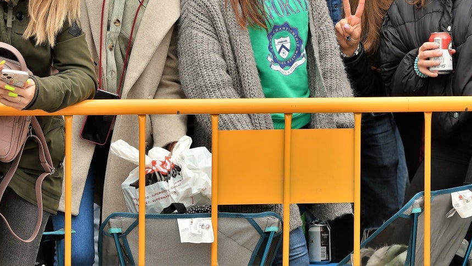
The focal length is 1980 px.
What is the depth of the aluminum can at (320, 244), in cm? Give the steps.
Opposite edges: (318, 221), (319, 262)
Real size ≈ 19.4 cm
Apparent size = √((319 − 318)² + (262 − 221)²) = 41 px
Distance from the camera = focal length × real size ÷ apparent size = 1980 × 19.4 ÷ 41 = 936.9 cm
